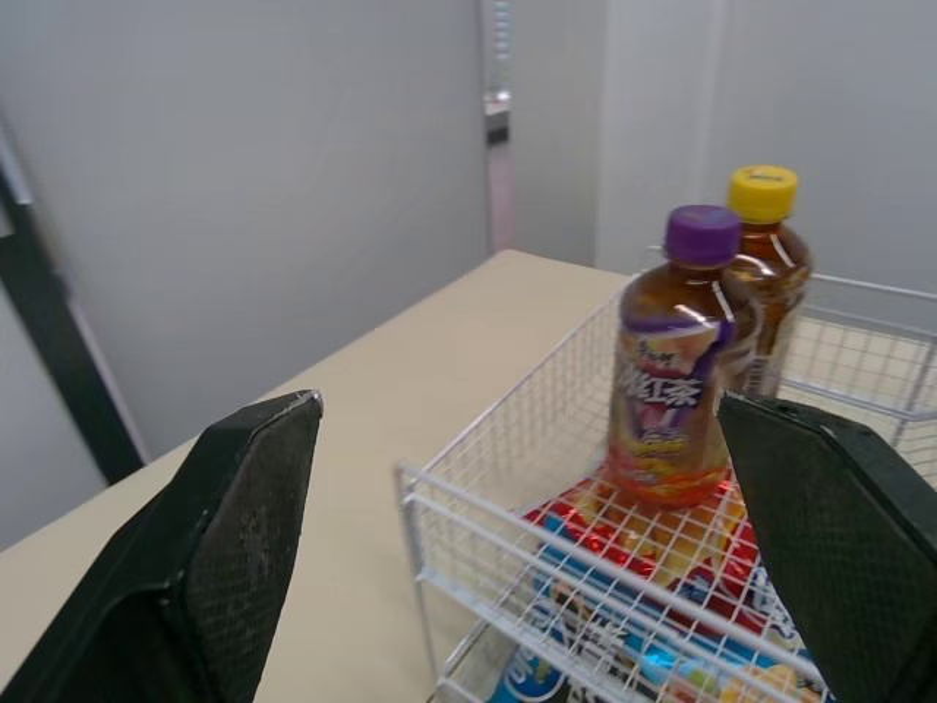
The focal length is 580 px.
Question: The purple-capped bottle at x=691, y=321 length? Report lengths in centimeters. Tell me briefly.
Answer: around 14.1 cm

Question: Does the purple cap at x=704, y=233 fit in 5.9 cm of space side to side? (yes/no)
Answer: yes

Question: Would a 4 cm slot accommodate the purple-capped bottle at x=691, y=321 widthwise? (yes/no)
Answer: no

